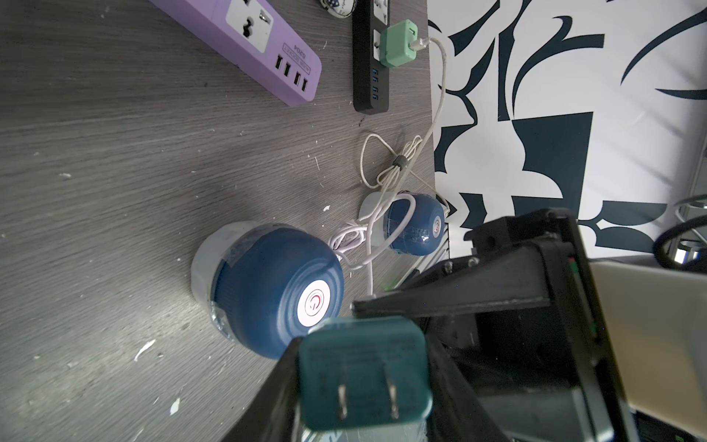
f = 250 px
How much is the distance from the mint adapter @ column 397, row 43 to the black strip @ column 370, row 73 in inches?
2.4
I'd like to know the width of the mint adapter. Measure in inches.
1.7
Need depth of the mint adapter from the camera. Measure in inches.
13.7
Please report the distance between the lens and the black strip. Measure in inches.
13.2
